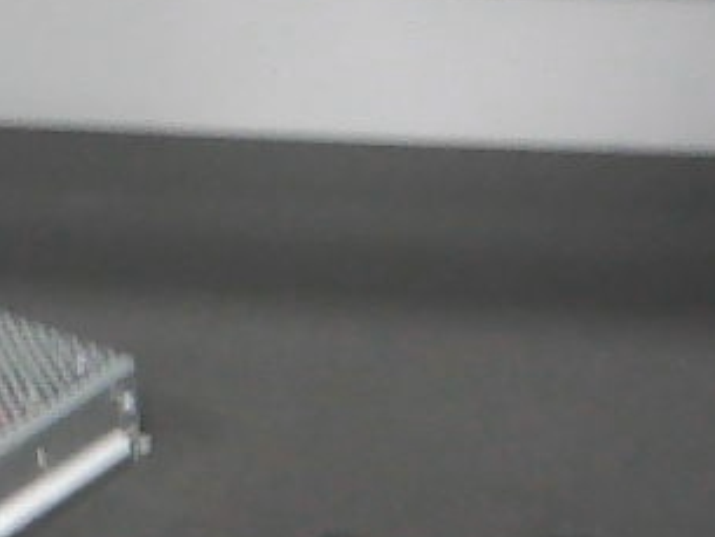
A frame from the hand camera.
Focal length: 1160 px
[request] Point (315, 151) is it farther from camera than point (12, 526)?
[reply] yes
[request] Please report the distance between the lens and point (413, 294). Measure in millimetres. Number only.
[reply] 659
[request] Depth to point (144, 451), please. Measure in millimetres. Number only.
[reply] 507
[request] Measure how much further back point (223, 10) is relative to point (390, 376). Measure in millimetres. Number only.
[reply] 304
